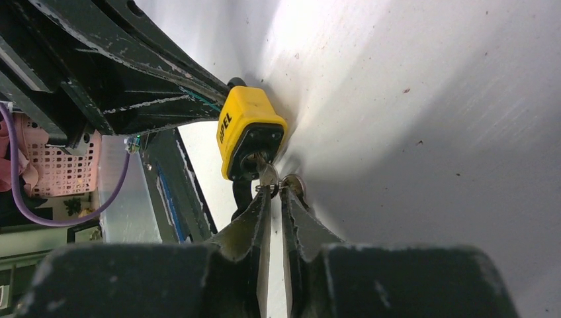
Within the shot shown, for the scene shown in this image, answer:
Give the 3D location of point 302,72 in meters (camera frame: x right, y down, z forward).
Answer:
(0.012, -0.047, 0.155)

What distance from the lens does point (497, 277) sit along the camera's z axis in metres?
0.032

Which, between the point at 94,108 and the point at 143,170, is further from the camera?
the point at 143,170

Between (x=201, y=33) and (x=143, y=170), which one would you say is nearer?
(x=201, y=33)

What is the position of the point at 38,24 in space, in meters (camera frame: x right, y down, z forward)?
(-0.096, -0.054, 0.113)

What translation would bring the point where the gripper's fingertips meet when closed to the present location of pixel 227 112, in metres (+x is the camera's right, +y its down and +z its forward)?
(-0.028, -0.044, 0.014)

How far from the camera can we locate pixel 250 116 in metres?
0.145

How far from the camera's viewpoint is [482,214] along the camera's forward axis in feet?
0.291

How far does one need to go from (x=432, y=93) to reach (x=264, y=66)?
110mm

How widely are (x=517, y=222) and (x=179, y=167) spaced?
0.280 meters

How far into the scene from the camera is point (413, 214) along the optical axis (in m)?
0.106

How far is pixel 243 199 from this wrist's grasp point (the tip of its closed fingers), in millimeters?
28

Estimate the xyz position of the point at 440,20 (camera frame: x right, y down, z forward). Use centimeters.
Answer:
(5.6, -4.9, 9.9)

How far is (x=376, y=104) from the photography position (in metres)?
0.119

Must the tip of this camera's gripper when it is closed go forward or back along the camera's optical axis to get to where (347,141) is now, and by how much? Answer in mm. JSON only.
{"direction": "back", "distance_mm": 19}

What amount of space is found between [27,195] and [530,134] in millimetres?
985

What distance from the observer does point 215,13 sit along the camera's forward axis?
0.239 metres

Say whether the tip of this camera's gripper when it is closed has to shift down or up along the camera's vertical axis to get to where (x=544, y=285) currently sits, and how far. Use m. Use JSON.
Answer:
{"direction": "down", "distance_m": 0.017}

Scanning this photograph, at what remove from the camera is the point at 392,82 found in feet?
0.371

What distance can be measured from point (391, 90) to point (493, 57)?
3.4cm

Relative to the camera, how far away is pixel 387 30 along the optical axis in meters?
0.115

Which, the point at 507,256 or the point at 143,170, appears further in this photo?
the point at 143,170

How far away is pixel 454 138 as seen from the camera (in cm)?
9.5

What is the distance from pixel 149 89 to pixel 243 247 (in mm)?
127

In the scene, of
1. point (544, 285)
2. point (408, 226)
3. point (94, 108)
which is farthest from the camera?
point (94, 108)

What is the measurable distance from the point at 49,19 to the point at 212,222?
6.79 inches

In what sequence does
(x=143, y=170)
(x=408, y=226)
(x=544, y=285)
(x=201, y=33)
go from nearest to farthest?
(x=544, y=285) → (x=408, y=226) → (x=201, y=33) → (x=143, y=170)
